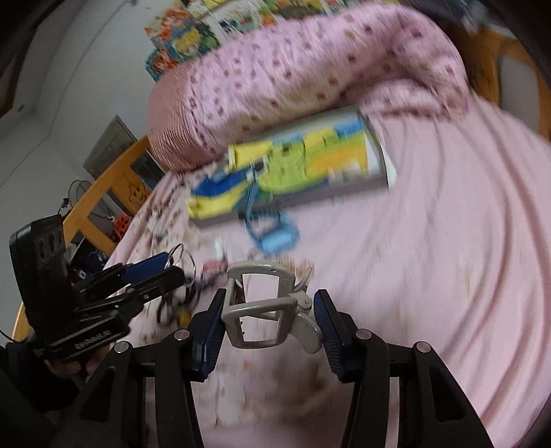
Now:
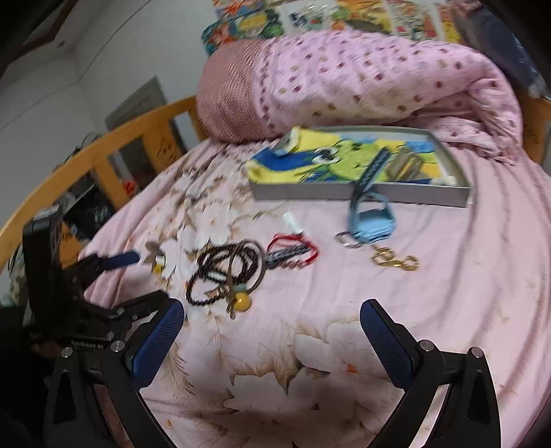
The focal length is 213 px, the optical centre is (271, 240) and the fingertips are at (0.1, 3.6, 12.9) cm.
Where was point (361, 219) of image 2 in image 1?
[263, 237]
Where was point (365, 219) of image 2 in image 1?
[266, 236]
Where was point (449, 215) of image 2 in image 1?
[362, 206]
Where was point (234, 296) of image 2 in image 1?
[179, 315]
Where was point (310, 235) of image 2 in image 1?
[230, 257]
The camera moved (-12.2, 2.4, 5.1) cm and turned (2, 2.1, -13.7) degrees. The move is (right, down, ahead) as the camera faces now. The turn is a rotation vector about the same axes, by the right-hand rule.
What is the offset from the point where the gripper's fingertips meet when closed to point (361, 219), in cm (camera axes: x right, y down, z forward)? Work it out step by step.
Match in image 1: (263, 237)
Lens distortion: small
Corrected for the turn = (263, 237) rotated by (-2, -2.1, 13.7) degrees = (255, 242)
Parallax in x = 255 − 361 = -106 px
Pixels from centre = 255 − 271 = -16 px
Depth = (focal length × move right − pixels from centre × move ahead) ÷ parallax = (213 × (-12.2) − (-16) × 5.1) ÷ (-106) = (-2598.6 − (-81.6)) ÷ (-106) = -2517 ÷ (-106) = 23.7 cm
Right of the camera ≈ 10.8 cm
Down from the camera ≈ -2.4 cm
Offset = (right, down, depth) − fingertips = (10.8, -2.4, 23.7) − (0.1, 3.6, 12.9) = (10.7, -6.0, 10.8) cm
Between the fingers? no
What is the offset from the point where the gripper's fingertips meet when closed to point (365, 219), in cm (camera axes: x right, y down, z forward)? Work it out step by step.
Match in image 1: (266, 236)
Lens distortion: too large to triangulate
Estimated depth ≈ 22.9 cm
Right of the camera ≈ 10.9 cm
Down from the camera ≈ -2.4 cm
Offset = (right, down, depth) − fingertips = (10.9, -2.4, 22.9) − (0.1, 3.6, 12.9) = (10.8, -6.0, 10.0) cm
Between the fingers? no
